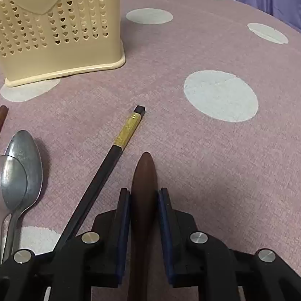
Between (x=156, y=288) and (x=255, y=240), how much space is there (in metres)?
0.064

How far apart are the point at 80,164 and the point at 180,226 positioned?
85mm

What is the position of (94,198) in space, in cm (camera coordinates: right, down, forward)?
(-3.4, 2.9, 13.0)

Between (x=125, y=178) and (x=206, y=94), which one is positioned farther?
(x=206, y=94)

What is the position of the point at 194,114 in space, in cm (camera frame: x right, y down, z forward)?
(3.5, -2.8, 17.3)

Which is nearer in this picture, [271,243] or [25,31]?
[271,243]

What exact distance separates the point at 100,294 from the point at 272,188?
12.5cm

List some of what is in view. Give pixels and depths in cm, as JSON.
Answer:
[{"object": "black gold-banded chopstick", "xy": [107, 166], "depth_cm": 14.1}, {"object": "cream perforated utensil holder", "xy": [49, 9], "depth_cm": 14.3}, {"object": "spoon", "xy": [143, 180], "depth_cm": 12.6}]

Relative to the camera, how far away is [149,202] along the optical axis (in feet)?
0.382

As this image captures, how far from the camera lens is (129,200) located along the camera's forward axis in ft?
0.367

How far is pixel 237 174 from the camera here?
0.142 meters

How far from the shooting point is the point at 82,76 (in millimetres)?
201

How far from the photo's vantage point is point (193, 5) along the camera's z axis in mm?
325

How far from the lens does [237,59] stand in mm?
224

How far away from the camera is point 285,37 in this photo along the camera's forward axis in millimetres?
280

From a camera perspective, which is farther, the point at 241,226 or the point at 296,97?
the point at 296,97

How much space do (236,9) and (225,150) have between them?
339mm

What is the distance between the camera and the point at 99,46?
0.187 meters
